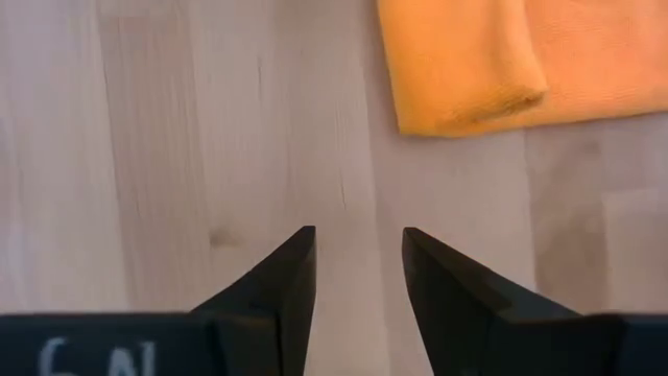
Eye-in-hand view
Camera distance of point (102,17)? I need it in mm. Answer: 179
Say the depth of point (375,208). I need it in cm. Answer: 19
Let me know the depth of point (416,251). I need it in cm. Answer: 9
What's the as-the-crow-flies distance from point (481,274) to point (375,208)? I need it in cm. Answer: 12
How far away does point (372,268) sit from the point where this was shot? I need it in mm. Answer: 193
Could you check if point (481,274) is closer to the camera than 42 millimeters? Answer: No.
